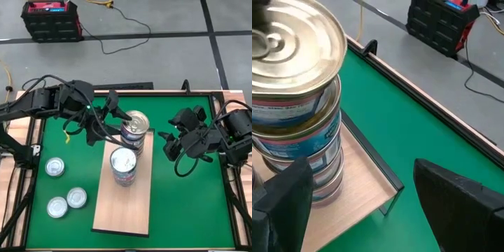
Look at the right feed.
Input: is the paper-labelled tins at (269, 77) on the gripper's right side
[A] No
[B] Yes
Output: A
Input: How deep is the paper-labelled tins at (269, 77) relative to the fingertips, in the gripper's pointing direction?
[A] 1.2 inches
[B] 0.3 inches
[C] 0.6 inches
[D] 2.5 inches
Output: A
